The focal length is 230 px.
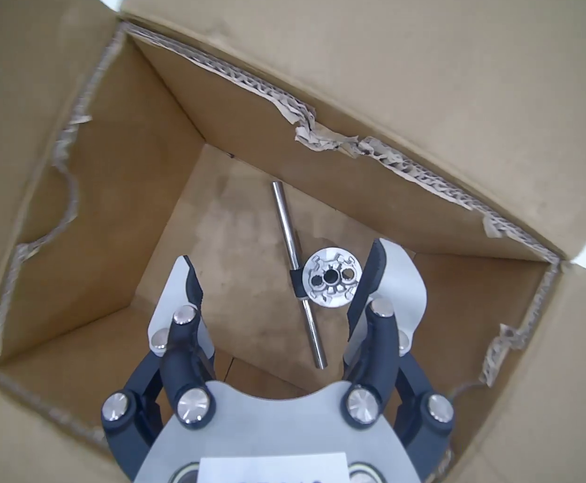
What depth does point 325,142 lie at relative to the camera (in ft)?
0.434

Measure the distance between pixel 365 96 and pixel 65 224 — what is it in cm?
20.3

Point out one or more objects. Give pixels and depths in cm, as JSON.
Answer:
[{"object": "thin steel rod", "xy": [288, 228], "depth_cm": 26.7}, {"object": "box", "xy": [89, 219], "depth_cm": 16.0}]

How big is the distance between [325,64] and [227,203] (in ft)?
0.637

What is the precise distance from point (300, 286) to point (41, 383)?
8.64 inches

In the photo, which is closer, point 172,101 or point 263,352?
point 172,101

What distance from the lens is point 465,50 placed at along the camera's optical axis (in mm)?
109

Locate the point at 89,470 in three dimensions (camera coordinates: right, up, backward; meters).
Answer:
(-0.118, -0.133, -0.114)

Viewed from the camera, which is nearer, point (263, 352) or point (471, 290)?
point (471, 290)

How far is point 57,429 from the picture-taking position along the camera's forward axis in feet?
0.383

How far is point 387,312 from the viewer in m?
0.079

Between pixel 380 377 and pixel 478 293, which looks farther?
pixel 478 293

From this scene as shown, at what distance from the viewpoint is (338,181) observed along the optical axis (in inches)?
7.48

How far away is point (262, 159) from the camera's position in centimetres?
23.7

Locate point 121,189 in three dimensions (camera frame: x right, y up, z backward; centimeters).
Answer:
(-14.0, 4.1, -17.7)

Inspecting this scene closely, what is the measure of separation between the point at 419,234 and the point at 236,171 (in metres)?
0.212

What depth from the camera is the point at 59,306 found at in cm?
16.5

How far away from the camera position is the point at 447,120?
115 mm
